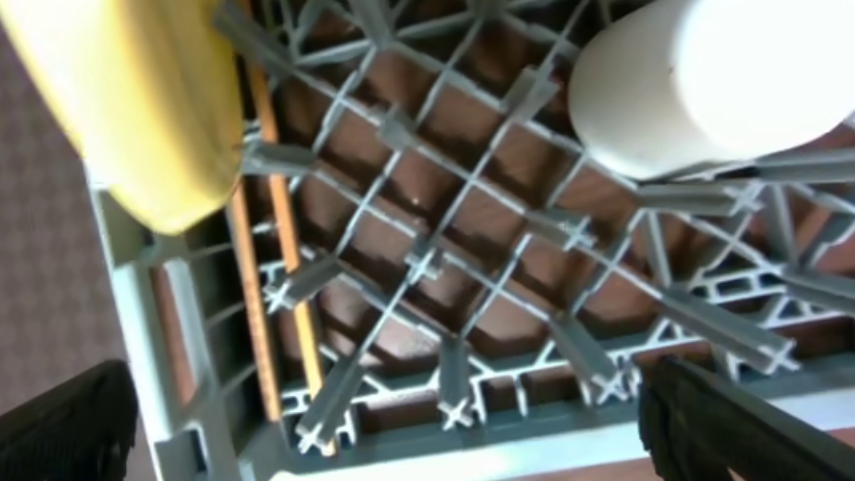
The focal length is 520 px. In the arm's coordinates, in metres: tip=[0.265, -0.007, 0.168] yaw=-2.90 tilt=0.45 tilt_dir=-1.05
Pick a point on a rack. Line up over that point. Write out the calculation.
Rack: at (432, 262)
Where the gripper would land: (426, 281)
Gap right in the image ≈ 0.003 m
Gap up in the image ≈ 0.011 m
Image right, in the arm's axes = (cos(yaw), sin(yaw)) = (cos(-2.90), sin(-2.90)) = (-0.971, -0.239)
Image up, in the arm's axes = (-sin(yaw), cos(yaw)) = (0.239, -0.971)
Move = gap right × image right + gap up × image up = 0.003 × (-0.971, -0.239) + 0.011 × (0.239, -0.971) = (0.000, -0.011) m
New position = tip + move = (0.265, -0.007) + (0.000, -0.011) = (0.265, -0.018) m
Length of the move = √(0.000² + (-0.011)²) = 0.011 m
Lined up before the move (within 0.02 m)? 0.011 < 0.02, so yes
